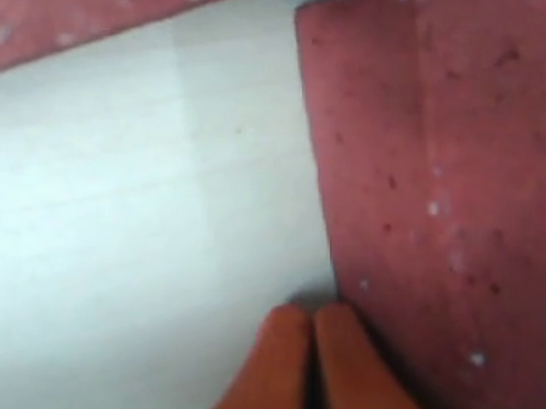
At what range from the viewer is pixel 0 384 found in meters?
0.120

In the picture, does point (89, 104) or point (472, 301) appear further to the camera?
point (89, 104)

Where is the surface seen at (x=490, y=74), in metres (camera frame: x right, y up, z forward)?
(0.023, 0.013, 0.075)

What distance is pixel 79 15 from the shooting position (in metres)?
0.064

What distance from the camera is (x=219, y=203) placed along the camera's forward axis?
0.122 m

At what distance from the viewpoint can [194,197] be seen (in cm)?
12.1

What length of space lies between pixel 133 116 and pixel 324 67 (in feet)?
0.104

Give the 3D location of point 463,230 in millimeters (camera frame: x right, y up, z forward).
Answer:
(21, -3, 79)

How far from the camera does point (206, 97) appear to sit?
0.389 ft

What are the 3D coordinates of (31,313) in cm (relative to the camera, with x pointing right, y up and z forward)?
(-3.8, -1.7, 11.9)

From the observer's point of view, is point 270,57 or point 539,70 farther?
point 270,57

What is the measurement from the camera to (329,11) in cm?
10.0

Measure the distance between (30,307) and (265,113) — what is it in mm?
49

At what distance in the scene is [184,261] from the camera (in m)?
0.123

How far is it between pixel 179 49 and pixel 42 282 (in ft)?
0.140

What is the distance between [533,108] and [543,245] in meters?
0.015

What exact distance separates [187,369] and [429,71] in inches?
2.87

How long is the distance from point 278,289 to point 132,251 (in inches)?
1.02

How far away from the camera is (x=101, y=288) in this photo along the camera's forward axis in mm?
120

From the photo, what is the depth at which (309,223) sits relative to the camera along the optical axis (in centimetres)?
12.7

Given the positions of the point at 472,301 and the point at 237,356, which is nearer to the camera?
the point at 472,301
